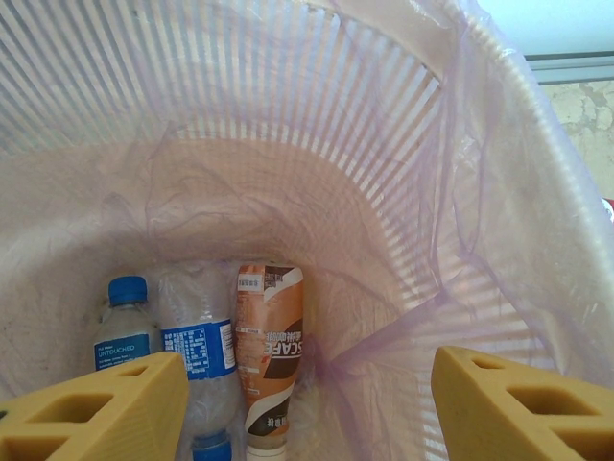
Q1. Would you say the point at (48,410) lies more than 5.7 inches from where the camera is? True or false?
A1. false

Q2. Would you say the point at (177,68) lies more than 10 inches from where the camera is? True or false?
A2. false

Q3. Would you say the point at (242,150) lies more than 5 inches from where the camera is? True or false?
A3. true

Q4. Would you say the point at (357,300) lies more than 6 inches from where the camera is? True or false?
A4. true

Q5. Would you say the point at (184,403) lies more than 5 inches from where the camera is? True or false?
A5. false

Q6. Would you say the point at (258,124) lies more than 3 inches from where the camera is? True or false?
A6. true

